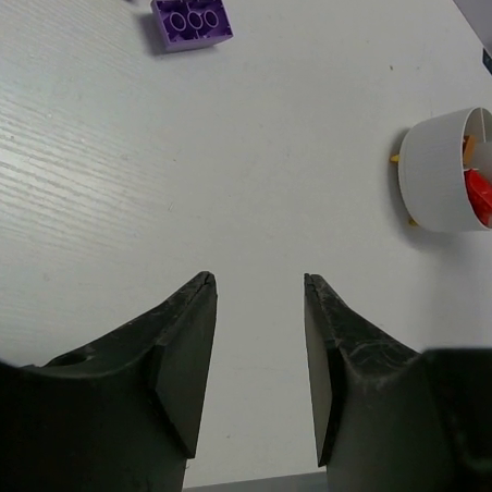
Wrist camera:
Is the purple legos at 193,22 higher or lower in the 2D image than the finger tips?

higher

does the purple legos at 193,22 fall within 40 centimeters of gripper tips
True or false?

true

